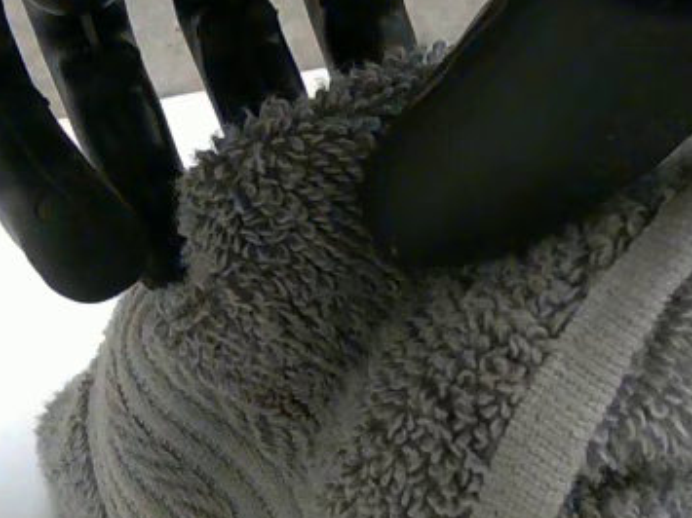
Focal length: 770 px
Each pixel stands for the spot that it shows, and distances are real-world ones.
What is the Euclidean distance between the spot at (289,26) and the spot at (2,310)? A rough figure will do.
Answer: ~0.39 m
How much more remote from the camera is the spot at (289,26) than the spot at (26,310)? A rough figure will do.
Answer: ~0.31 m
Need depth of the spot at (34,318) from the camera. A rough figure will do.
Answer: ~0.31 m
I'm wondering how far the spot at (34,318) is from the spot at (26,310). A rough figure will do.
Answer: ~0.01 m
Range to the spot at (2,310)? A rough figure will do.
Answer: ~0.32 m
